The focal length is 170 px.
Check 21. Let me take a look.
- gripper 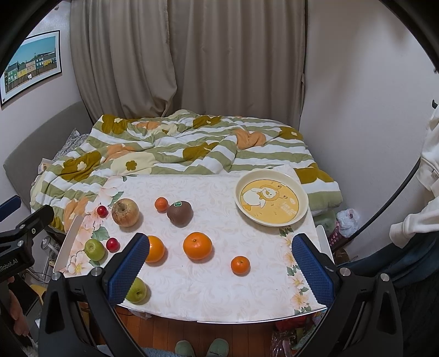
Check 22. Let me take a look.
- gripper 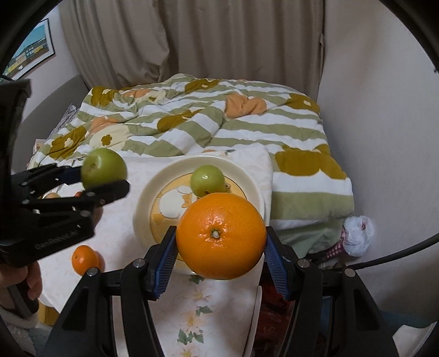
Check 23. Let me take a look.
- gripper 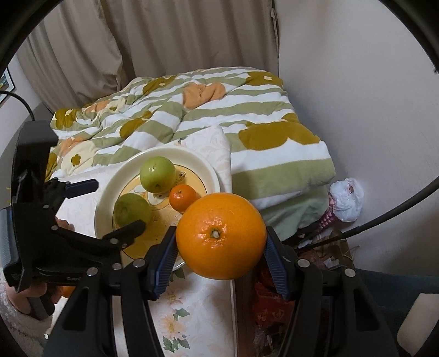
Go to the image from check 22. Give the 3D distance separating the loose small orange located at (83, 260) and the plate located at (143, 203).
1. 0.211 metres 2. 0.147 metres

2

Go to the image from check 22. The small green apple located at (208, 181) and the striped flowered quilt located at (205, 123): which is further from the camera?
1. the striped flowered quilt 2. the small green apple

1

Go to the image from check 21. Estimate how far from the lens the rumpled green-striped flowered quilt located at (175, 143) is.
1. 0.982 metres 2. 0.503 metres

1

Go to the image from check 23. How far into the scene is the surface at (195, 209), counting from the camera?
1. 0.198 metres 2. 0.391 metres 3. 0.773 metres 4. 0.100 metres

4

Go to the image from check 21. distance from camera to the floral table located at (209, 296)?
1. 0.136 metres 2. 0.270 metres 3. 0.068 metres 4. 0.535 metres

2

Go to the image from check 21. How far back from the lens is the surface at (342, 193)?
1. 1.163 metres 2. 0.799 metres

2

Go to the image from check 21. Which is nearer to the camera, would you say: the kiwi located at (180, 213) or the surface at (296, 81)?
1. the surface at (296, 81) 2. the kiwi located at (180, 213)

2

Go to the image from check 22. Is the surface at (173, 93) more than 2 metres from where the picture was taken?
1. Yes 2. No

2

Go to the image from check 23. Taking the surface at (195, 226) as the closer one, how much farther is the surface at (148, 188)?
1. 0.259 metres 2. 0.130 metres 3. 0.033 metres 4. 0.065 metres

2

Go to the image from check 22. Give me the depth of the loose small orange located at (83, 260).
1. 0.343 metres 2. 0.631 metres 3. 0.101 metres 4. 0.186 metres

4

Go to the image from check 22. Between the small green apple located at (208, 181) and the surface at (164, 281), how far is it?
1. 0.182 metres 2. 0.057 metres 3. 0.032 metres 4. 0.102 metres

1

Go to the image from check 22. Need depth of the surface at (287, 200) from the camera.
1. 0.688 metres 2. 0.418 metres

2

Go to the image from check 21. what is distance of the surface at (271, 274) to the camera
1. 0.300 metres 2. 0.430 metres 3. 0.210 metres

1

